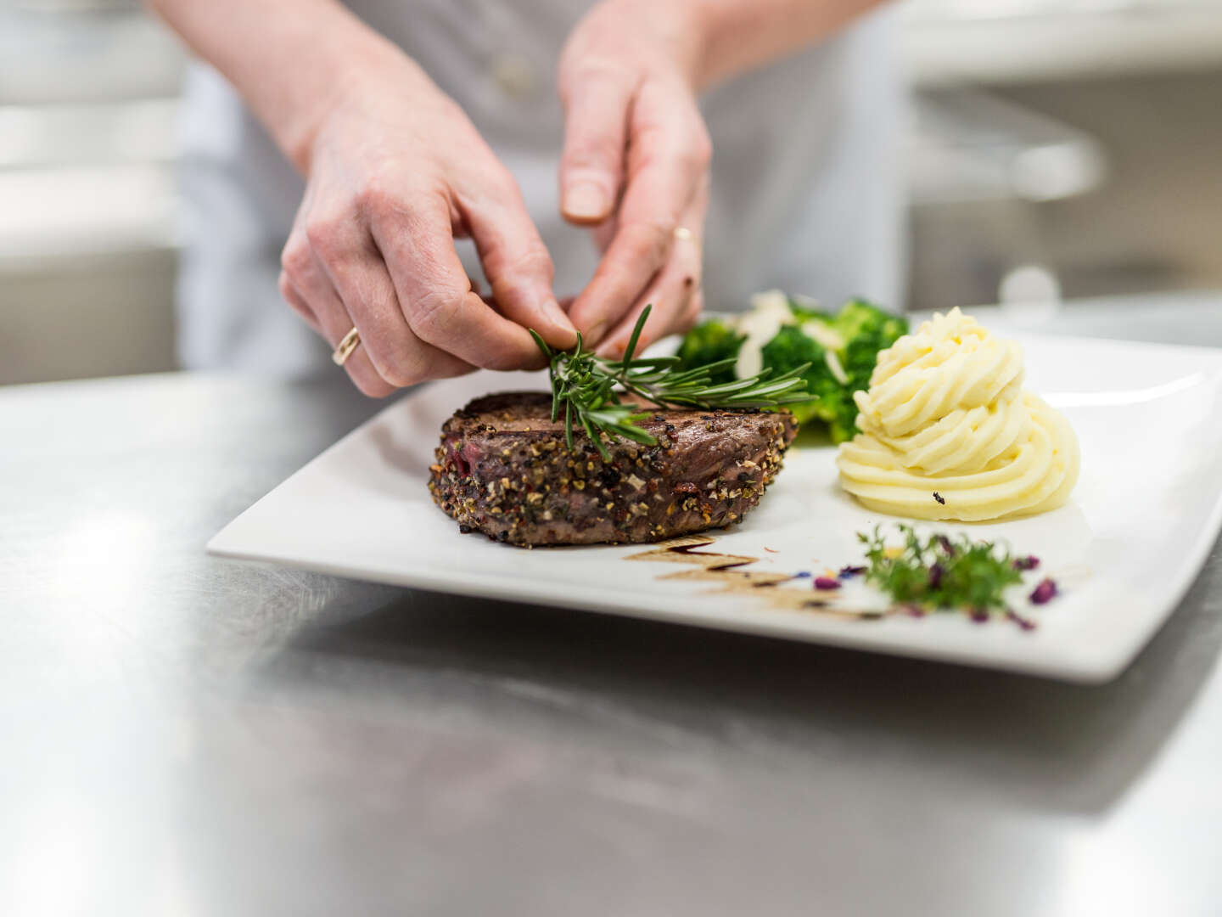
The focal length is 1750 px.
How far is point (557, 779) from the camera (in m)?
0.426
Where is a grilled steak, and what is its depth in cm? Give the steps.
Pixel: (591, 491)
Edge pixels: (429, 480), (777, 469)
Size in the image = sqrt((777 - 429)^2 + (480 - 469)^2) = 348 px
Physical size ≈ 10.3 cm
Depth = focal length * physical size / size in the image = 1750 * 10.3 / 348 = 51.8 cm
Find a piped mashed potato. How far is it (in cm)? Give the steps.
Pixel: (955, 430)
Edge pixels: (855, 399), (1078, 467)
Size in the image = sqrt((1078 - 855)^2 + (467 - 399)^2) = 233 px
Physical size ≈ 7.2 cm
Depth = focal length * physical size / size in the image = 1750 * 7.2 / 233 = 54.1 cm
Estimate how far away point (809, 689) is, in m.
0.451
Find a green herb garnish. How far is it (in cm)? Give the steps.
Pixel: (653, 384)
Edge pixels: (552, 389), (804, 386)
Size in the image = sqrt((804 - 552)^2 + (389 - 386)^2) = 252 px
Physical size ≈ 7.9 cm
Depth = focal length * physical size / size in the image = 1750 * 7.9 / 252 = 54.9 cm
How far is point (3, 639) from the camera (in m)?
0.498
